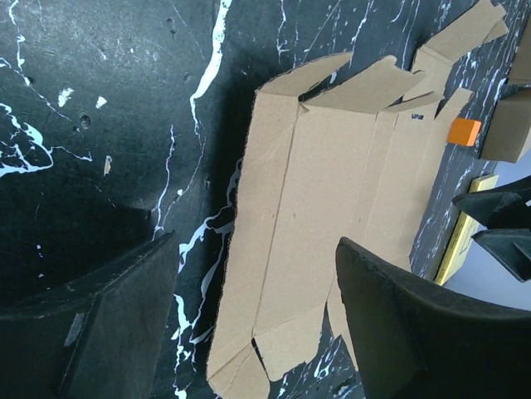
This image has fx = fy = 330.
1. How should I move, left or right, to get my gripper in line with the small orange block?
right
2. Is the target, the paper box near 340,164, left or right of where the fingers are?
right
3. I'd like the distance from the camera to the paper box near 340,164.
0.243 m
